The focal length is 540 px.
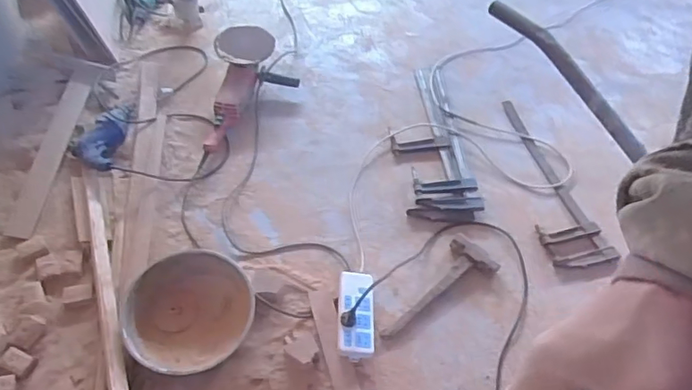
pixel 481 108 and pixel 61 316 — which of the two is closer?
pixel 61 316

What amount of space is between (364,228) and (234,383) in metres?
0.48

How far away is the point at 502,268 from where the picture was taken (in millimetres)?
1325

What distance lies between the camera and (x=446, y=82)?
1.71m

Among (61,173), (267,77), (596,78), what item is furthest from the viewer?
(596,78)

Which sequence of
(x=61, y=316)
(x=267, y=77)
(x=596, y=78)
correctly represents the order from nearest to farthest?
(x=61, y=316)
(x=267, y=77)
(x=596, y=78)

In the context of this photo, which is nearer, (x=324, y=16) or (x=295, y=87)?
(x=295, y=87)

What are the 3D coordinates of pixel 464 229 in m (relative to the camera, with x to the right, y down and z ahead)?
(0.302, 0.088, 1.385)

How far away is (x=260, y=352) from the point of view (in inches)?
46.27

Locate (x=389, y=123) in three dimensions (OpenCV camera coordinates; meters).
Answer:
(0.126, -0.206, 1.576)

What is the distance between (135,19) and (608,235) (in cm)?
153.4

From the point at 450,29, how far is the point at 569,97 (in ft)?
1.49

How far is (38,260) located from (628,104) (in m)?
1.73

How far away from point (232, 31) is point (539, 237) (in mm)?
1000

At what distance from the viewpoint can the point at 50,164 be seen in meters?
1.41

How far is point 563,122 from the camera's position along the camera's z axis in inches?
63.03

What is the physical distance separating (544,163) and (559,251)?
0.904 feet

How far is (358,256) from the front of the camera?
4.375 ft

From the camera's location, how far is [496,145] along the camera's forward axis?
5.072ft

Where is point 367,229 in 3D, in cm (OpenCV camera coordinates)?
(5.3, 8.7, 137.3)

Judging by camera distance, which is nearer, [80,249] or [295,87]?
[80,249]

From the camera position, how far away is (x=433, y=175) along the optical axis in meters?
1.46

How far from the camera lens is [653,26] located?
5.936 ft
